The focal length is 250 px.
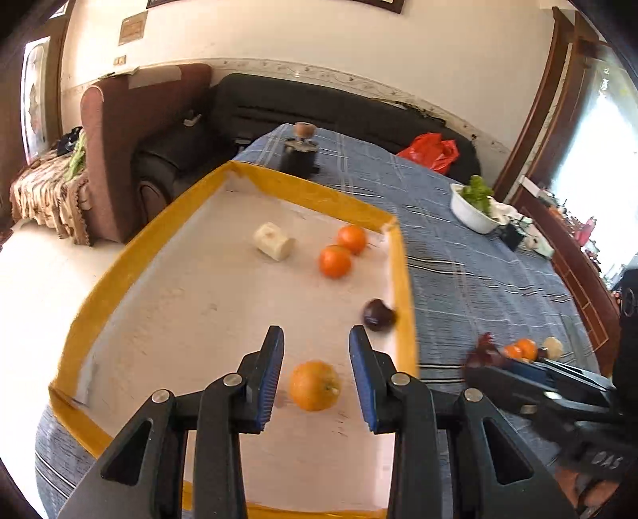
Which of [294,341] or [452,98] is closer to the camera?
[294,341]

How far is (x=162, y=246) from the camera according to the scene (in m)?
0.195

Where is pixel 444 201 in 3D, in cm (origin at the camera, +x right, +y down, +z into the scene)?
(30.2, -16.2, 51.2)

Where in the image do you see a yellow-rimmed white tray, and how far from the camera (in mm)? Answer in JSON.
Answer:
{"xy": [403, 280], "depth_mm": 227}

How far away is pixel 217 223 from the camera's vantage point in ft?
0.825

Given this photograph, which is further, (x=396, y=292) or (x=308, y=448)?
(x=396, y=292)

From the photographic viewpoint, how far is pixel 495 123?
1.267 m

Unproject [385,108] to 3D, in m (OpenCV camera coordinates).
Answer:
(0.425, -0.995, 1.245)

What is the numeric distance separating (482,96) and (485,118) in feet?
0.603

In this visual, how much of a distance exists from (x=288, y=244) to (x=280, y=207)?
3.68 inches

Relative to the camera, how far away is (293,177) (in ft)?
0.957

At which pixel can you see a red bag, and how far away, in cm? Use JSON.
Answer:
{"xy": [431, 152], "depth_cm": 99.1}

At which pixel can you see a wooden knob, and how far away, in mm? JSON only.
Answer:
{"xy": [305, 129], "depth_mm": 358}

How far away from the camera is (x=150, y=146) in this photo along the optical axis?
896 mm

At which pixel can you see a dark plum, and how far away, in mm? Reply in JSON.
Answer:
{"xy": [378, 314], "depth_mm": 206}

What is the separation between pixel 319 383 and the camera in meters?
0.139

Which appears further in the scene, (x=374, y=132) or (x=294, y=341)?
(x=374, y=132)

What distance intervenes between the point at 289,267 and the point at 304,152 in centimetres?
22.5

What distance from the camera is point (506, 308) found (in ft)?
0.972

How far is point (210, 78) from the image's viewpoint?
3.905 feet

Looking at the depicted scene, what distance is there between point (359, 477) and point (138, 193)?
4.754 feet
